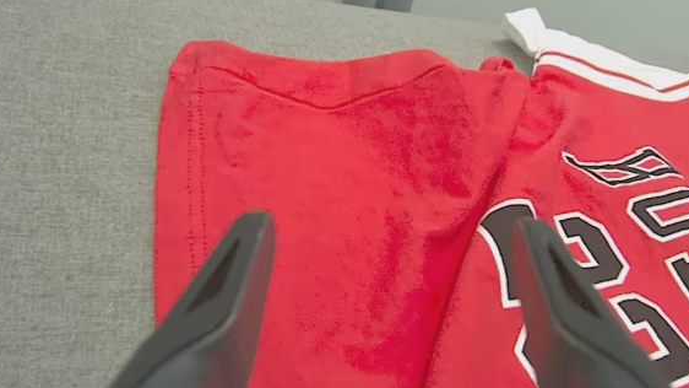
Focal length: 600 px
**Compute the depth of the surface at (299, 284) in camera coordinates. Measure in mm. Format: JSON**
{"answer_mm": 203}

**For the log: distance between the surface at (493, 291) and the surface at (669, 215) in mm? Format: JSON**
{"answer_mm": 119}

**Quick one: depth of the surface at (493, 291) in mm? Format: JSON**
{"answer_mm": 208}

**How far into the scene is the surface at (114, 19), counting from the camera in mm? Format: JSON**
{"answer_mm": 300}

